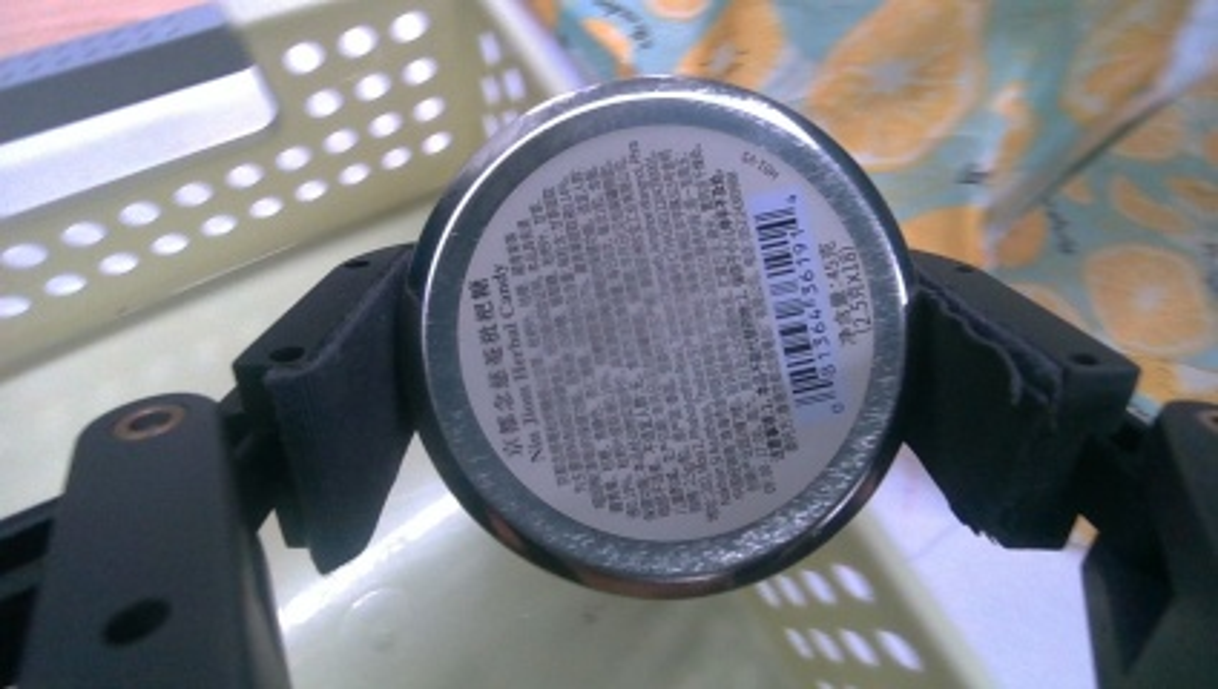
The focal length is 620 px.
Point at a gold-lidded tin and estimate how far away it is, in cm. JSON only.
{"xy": [656, 300], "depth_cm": 8.8}
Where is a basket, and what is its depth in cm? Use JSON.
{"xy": [400, 78], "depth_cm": 18.7}
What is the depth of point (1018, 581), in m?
0.201
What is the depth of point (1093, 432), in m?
0.069
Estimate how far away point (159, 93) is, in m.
0.159
